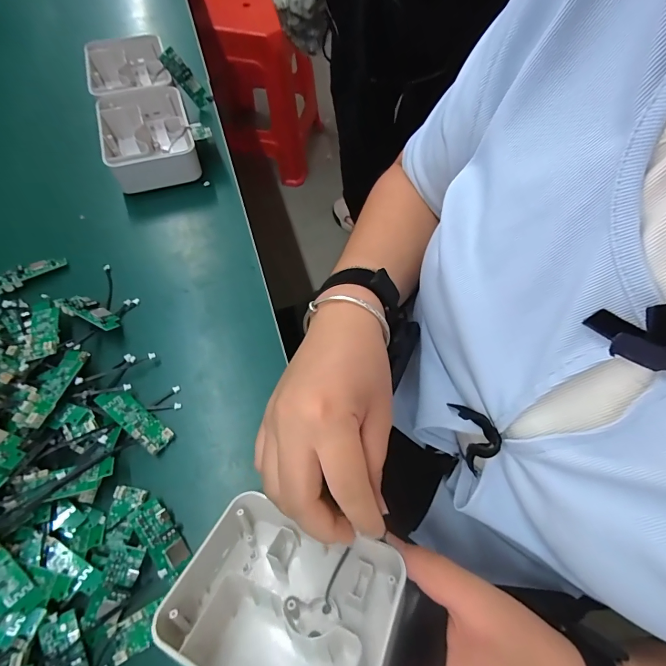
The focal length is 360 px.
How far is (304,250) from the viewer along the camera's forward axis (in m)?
1.331

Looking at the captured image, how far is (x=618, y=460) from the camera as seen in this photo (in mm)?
176

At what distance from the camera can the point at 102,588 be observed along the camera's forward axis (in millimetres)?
246

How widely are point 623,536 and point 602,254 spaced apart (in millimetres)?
136

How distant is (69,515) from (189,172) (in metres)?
0.362

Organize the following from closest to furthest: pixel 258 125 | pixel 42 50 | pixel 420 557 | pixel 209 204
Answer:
pixel 420 557 → pixel 209 204 → pixel 42 50 → pixel 258 125

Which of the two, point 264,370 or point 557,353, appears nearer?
point 557,353

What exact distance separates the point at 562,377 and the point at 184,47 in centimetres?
82.9

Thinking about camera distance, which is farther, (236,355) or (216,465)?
(236,355)

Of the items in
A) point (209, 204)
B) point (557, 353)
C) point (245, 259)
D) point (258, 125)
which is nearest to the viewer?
point (557, 353)

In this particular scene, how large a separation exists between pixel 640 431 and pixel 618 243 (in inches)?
3.39

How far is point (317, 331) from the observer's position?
9.76 inches

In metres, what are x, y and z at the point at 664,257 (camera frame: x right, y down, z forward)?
(0.142, -0.032, 0.163)

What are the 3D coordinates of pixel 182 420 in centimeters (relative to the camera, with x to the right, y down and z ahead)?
(-13.4, 7.7, 31.6)

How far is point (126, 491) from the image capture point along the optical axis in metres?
0.282

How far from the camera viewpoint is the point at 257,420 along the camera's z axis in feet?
1.048

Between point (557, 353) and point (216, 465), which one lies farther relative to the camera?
point (216, 465)

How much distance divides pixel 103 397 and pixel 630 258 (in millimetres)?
365

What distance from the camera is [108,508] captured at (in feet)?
0.927

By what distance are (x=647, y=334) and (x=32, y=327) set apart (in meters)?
0.444

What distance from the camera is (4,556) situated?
23.2 centimetres

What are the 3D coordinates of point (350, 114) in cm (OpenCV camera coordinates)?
(3.0, -40.0, 67.6)

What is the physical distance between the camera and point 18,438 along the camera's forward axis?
0.272 m
